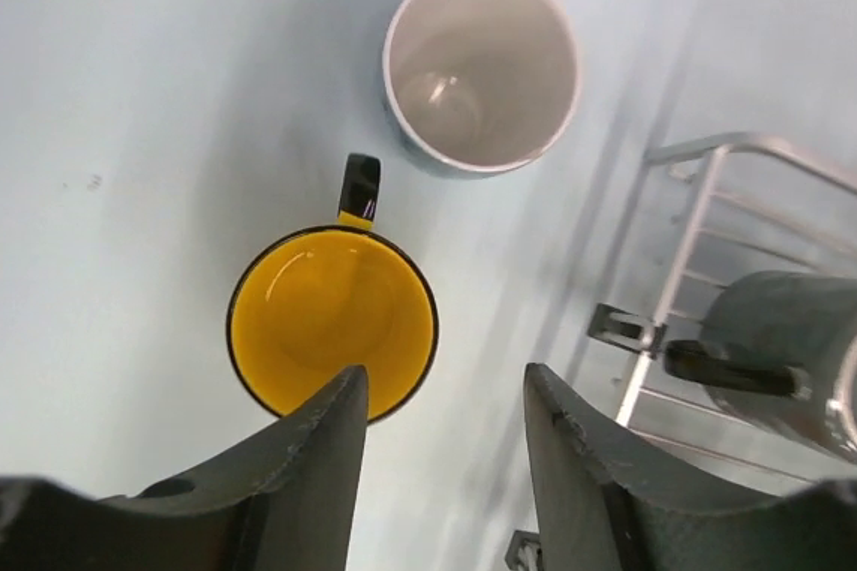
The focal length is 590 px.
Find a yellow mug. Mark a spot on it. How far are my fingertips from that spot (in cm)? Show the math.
Where the fingertips would meet: at (444, 377), depth ≈ 14.9 cm
Yellow mug: at (331, 298), depth ≈ 32.1 cm
Forward = object depth - fingertip depth = 32.1 - 14.9 = 17.2 cm
Right of the fingertips ≈ -6.4 cm
Down from the fingertips ≈ -2.2 cm
Distance = √(forward² + right² + down²) = √(17.2² + (-6.4)² + (-2.2)²) = 18.5 cm
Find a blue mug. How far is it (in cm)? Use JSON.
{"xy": [481, 56], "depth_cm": 29.4}
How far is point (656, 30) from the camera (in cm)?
35.5
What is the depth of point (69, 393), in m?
0.304
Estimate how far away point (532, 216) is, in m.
0.350
